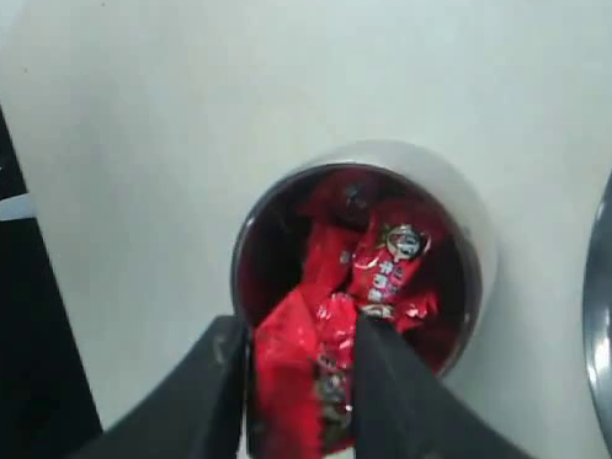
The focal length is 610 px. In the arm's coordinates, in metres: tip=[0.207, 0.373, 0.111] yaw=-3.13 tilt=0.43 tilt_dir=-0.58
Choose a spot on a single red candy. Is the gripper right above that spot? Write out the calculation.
Single red candy: at (286, 403)
Where the gripper would land: (302, 358)
Error right in the picture: about 0.002 m
Error up in the picture: about -0.003 m
Picture right, in the arm's axes = (cos(yaw), sin(yaw)) = (cos(-3.13), sin(-3.13)) = (-1.000, -0.012)
Picture up, in the arm's axes = (-sin(yaw), cos(yaw)) = (0.012, -1.000)
Move = error right * picture right + error up * picture up = 0.002 * (-1.000, -0.012) + (-0.003) * (0.012, -1.000) = (-0.002, 0.003) m
Goal = tip + move = (0.207, 0.373) + (-0.002, 0.003) = (0.205, 0.376) m
Length of the move = sqrt((-0.002)^2 + 0.003^2) = 0.004 m
Lined up (within 0.02 m)? 0.004 < 0.02, so yes
